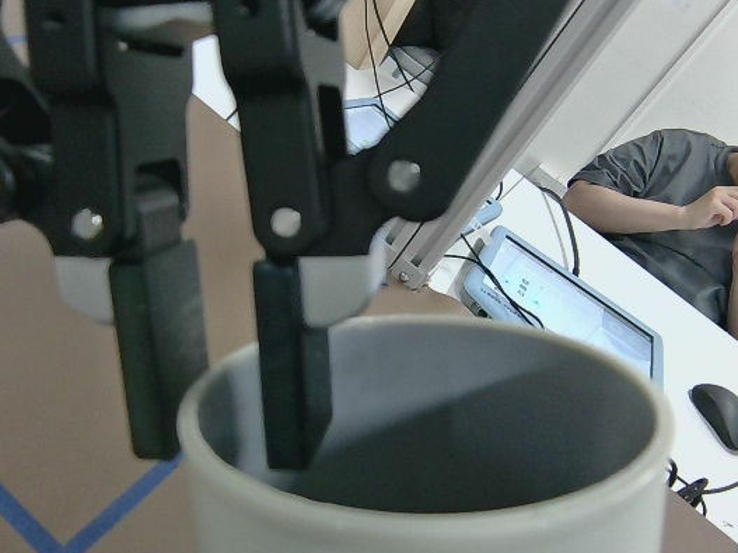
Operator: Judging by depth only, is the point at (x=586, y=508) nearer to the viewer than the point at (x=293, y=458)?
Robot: Yes.
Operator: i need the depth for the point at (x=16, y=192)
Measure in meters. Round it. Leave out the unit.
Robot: 0.12
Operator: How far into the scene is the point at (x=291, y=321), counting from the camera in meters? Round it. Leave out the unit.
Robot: 0.11
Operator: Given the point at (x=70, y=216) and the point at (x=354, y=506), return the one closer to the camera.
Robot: point at (x=70, y=216)
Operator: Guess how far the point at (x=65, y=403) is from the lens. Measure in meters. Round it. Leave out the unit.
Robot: 0.37
